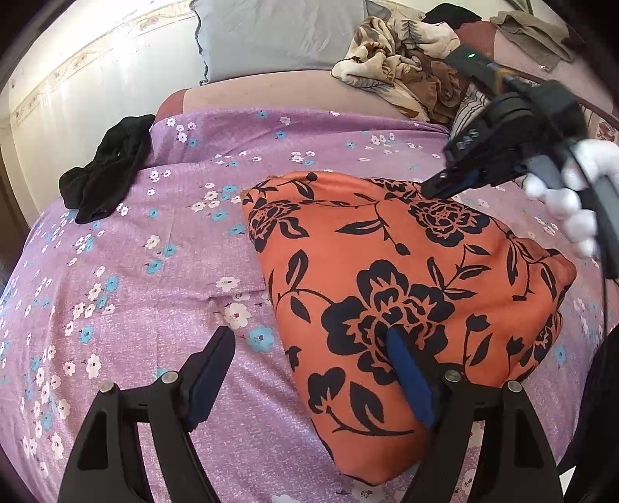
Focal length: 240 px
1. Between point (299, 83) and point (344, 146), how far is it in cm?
22.8
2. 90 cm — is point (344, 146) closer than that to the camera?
yes
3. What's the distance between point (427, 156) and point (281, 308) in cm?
50.4
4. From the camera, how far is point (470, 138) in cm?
11.9
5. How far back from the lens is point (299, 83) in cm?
47.2
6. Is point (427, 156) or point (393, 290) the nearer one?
point (393, 290)
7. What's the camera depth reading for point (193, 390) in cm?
6.3
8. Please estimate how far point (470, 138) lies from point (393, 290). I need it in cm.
12.3
